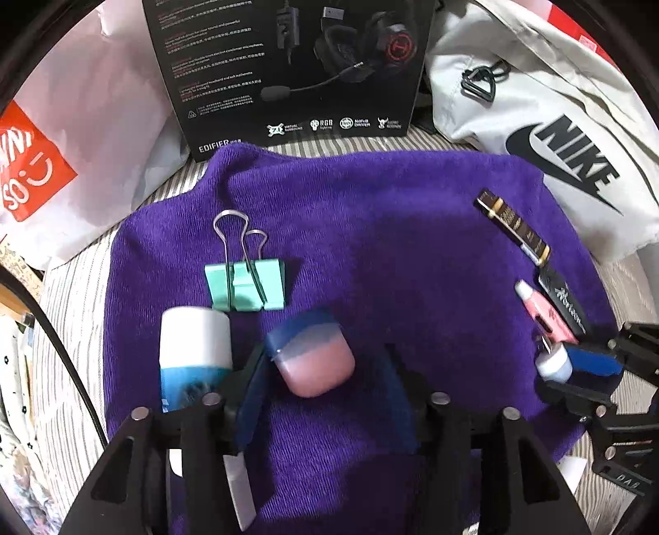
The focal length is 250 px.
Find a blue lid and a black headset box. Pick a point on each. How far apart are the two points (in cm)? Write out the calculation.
Blue lid: pixel (293, 326), depth ≈ 11.1 cm
Black headset box: pixel (264, 73), depth ≈ 13.6 cm
Difference across the image ≈ 18.1 cm
Depth difference = 13.6 − 11.1 = 2.5 cm
Total distance = √(difference across the image² + depth difference²) = √(18.1² + 2.5²) = 18.3 cm
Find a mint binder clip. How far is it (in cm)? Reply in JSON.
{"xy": [250, 284], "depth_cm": 12.7}
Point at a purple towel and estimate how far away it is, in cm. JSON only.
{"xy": [383, 238], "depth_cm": 15.5}
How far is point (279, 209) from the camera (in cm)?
15.4
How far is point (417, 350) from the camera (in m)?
0.126
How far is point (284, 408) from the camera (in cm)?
11.5
